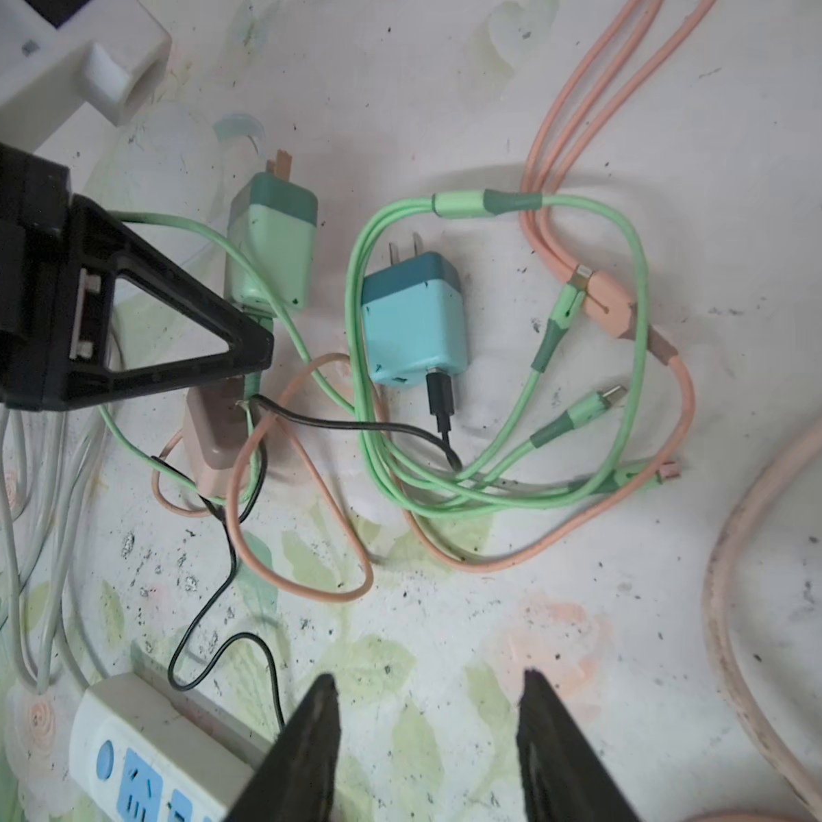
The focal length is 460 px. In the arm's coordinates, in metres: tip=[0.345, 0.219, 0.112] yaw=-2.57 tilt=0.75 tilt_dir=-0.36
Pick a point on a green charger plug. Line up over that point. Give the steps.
Green charger plug: pixel (274, 209)
Spot straight below the gripper: (547, 598)
Gap right in the image ≈ -0.093 m
Gap up in the image ≈ 0.148 m
Image right, in the arm's axes = (cos(yaw), sin(yaw)) = (cos(-2.57), sin(-2.57)) = (-0.841, -0.541)
Image up, in the arm's axes = (-sin(yaw), cos(yaw)) = (0.541, -0.841)
Move = gap right × image right + gap up × image up = -0.093 × (-0.841, -0.541) + 0.148 × (0.541, -0.841) = (0.158, -0.074) m
Target = tip + move = (0.345, 0.219) + (0.158, -0.074) = (0.503, 0.145) m
Length of the move = √(0.158² + (-0.074)²) = 0.174 m
Lined up before moving (within 0.02 m)? 0.174 ≥ 0.02, so no
